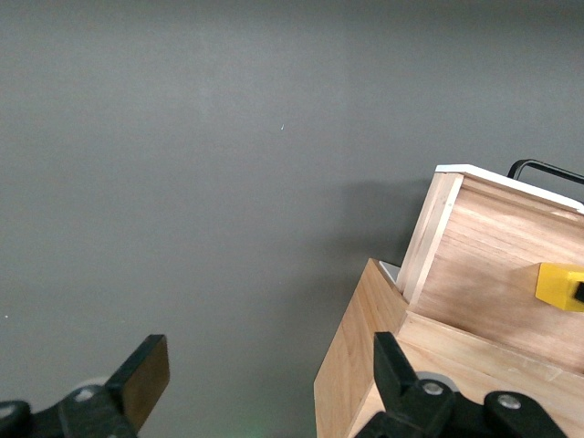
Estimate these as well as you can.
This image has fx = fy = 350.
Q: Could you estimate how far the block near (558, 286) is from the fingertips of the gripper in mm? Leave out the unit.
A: 421
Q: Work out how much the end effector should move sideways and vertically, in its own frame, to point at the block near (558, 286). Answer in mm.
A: right by 330; down by 37
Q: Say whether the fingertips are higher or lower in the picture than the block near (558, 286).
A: lower
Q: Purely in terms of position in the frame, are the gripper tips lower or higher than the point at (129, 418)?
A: higher
